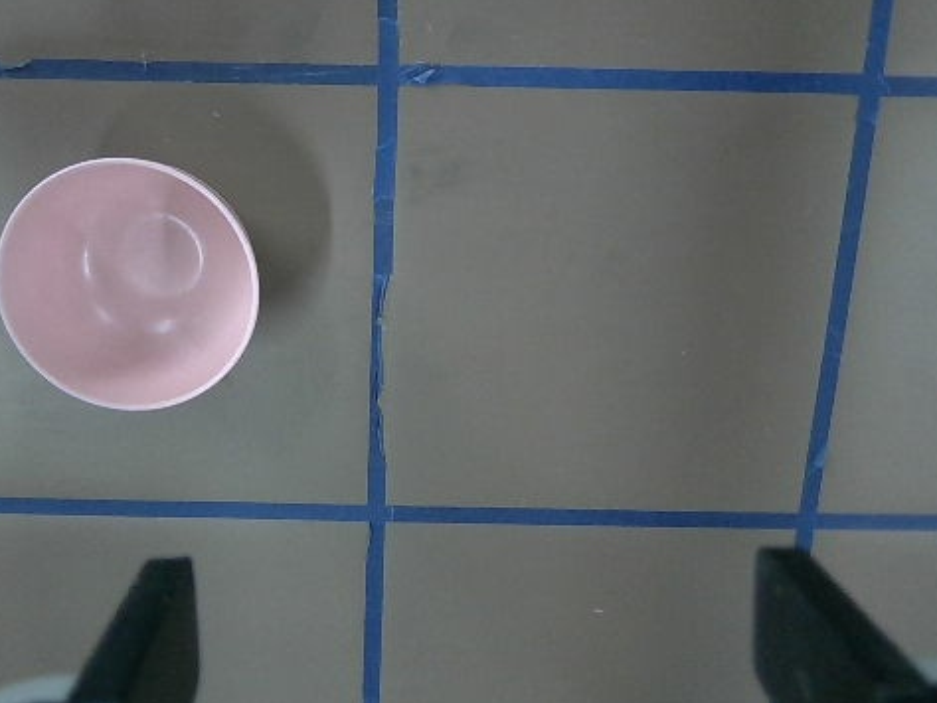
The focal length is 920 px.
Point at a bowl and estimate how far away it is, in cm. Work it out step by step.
Location: (127, 289)
Opposite edges: (126, 158), (126, 409)
Apparent size = 409 - 158 = 251 px
True size ~ 11.7 cm
Depth = focal length * true size / apparent size = 920 * 11.7 / 251 = 42.9 cm
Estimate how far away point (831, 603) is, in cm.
12.5
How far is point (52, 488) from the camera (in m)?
0.498
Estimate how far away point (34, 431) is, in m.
0.490
